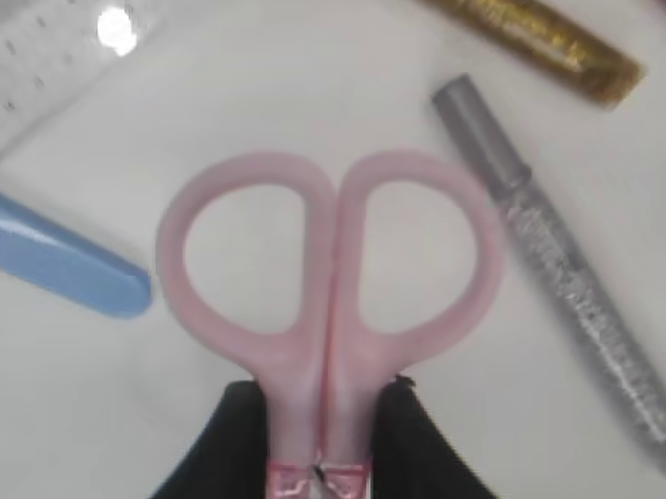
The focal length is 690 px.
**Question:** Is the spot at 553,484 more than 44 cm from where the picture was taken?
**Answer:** No.

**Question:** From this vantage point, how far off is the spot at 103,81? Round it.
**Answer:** 18 cm.

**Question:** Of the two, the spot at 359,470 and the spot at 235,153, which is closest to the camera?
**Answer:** The spot at 359,470, I think.

